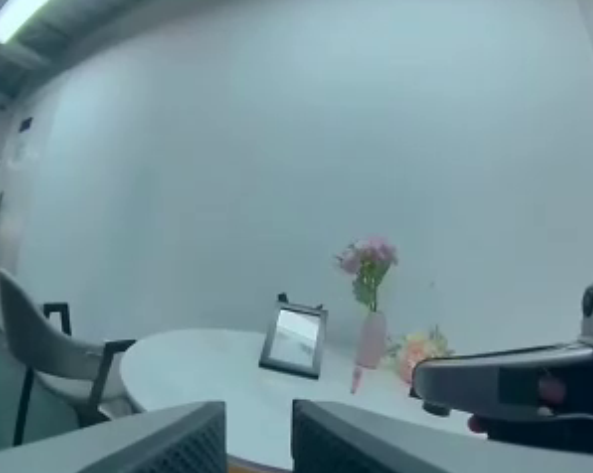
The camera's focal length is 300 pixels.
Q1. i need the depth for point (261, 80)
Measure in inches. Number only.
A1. 46.0

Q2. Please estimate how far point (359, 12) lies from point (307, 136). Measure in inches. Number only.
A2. 23.0

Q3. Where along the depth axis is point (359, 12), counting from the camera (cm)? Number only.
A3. 106.3

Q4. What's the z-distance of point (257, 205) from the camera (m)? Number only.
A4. 1.067

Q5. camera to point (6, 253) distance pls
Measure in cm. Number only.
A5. 194.1

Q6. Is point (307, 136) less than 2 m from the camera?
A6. yes

